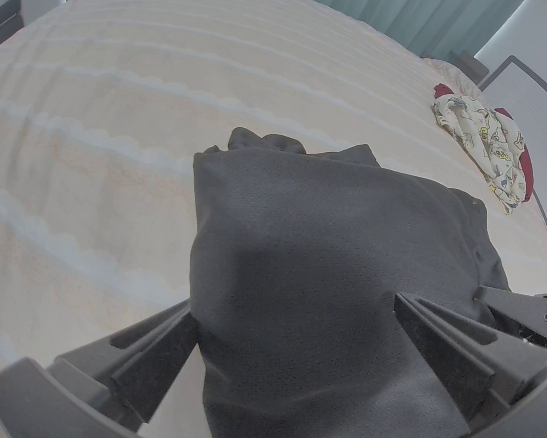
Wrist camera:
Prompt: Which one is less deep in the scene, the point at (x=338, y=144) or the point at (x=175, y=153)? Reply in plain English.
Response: From the camera's viewpoint, the closer of the point at (x=338, y=144) and the point at (x=175, y=153) is the point at (x=175, y=153).

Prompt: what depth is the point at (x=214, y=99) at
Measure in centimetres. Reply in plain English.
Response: Relative to the camera, the point at (x=214, y=99) sits at a depth of 16.0 centimetres.

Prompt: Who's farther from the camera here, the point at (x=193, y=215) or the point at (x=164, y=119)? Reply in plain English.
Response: Comparing the point at (x=164, y=119) and the point at (x=193, y=215), the more distant object is the point at (x=164, y=119).

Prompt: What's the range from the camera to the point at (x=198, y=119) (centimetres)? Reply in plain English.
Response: From where the picture was taken, the point at (x=198, y=119) is about 14.7 centimetres away.

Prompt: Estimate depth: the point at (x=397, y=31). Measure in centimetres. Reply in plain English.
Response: As far as I can tell, the point at (x=397, y=31) is 82.0 centimetres from the camera.

